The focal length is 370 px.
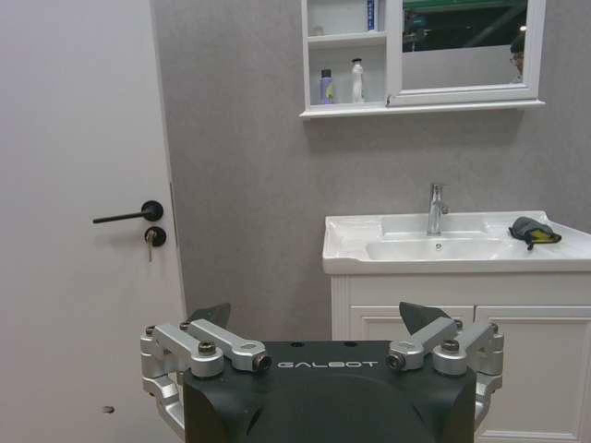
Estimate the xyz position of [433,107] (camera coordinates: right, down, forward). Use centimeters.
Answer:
(44.5, -38.8, 118.5)

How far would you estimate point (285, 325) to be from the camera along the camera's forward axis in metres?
1.54

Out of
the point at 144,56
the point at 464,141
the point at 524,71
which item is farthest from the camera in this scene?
the point at 464,141

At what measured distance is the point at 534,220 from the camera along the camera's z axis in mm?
1257

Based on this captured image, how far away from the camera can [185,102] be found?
1.40m

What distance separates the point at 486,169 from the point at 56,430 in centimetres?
160.7

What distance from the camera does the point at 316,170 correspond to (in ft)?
4.58

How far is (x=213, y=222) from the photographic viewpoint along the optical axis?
147.7cm

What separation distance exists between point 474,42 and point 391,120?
1.149 ft

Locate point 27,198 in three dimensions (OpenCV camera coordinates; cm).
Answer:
(-66.2, -6.5, 87.9)

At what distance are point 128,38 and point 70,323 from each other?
0.73 metres

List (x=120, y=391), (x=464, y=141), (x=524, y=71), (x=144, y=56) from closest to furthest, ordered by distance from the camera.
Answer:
(x=144, y=56) < (x=120, y=391) < (x=524, y=71) < (x=464, y=141)

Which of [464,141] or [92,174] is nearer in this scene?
[92,174]

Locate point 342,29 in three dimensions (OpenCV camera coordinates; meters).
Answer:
(0.158, -0.699, 1.282)

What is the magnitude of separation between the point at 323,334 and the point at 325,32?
1176mm

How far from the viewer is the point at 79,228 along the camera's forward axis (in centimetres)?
90.2

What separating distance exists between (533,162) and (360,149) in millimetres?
629

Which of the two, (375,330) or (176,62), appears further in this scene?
(176,62)

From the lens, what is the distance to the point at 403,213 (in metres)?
1.40

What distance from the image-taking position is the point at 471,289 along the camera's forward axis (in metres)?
0.97

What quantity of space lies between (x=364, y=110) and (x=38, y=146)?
0.94 meters

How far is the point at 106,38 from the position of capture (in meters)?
0.83

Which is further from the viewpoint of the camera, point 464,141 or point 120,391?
point 464,141
